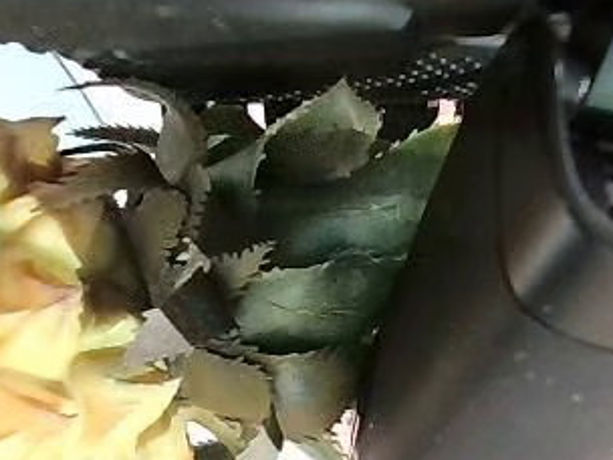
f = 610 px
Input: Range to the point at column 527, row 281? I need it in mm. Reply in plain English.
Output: Seen from the camera, the point at column 527, row 281 lies at a depth of 59 mm.
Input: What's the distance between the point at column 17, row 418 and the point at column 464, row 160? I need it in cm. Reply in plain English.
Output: The segment joining the point at column 17, row 418 and the point at column 464, row 160 has a length of 7.1 cm.
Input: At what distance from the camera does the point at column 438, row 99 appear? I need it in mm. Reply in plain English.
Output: The estimated depth of the point at column 438, row 99 from the camera is 82 mm.
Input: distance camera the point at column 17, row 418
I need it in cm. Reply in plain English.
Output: The point at column 17, row 418 appears at a camera distance of 8.6 cm.
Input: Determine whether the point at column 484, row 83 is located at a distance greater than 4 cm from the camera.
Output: Yes
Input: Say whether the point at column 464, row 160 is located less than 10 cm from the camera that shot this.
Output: Yes
